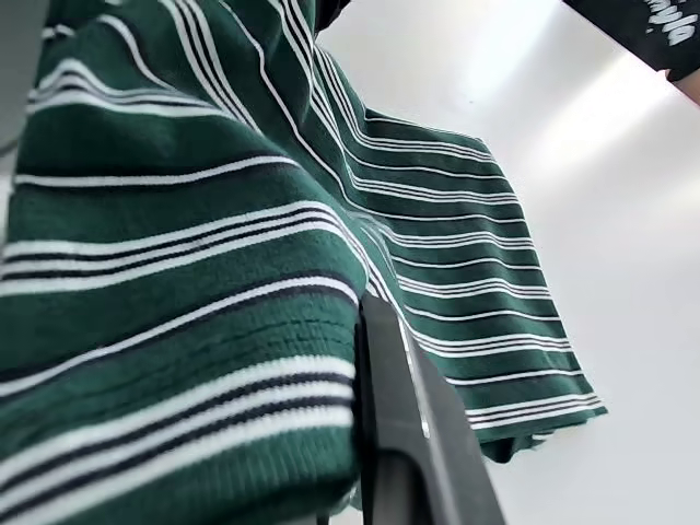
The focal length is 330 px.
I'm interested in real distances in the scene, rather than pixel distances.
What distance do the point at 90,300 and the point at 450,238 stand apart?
0.188 metres

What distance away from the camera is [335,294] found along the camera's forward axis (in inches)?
3.07

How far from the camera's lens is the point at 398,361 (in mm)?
65

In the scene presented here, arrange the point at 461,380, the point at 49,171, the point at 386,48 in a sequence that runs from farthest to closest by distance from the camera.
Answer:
the point at 386,48 > the point at 461,380 > the point at 49,171

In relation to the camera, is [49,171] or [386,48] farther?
[386,48]

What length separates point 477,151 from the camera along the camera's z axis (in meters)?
0.256

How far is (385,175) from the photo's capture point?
22.3 centimetres

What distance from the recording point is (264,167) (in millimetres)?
93

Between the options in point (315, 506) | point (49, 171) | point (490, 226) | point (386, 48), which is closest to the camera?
point (315, 506)

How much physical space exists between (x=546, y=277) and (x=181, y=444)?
235mm

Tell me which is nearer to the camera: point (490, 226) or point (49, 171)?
point (49, 171)

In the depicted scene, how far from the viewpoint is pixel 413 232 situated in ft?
0.689

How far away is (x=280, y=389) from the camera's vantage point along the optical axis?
6.1 cm

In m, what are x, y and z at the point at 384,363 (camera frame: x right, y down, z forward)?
(0.007, 0.016, 0.064)

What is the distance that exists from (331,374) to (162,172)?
0.233ft

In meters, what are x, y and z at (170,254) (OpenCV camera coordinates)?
(-0.043, -0.007, 0.082)

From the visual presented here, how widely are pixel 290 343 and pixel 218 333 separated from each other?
16 mm

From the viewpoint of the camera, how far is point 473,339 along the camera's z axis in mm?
182

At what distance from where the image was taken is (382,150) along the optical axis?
0.754 feet

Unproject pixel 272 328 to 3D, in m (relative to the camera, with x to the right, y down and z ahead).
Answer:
(-0.015, 0.009, 0.066)

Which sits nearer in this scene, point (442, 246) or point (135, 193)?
point (135, 193)

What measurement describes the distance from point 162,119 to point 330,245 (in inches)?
2.30

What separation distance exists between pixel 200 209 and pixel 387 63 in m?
0.279
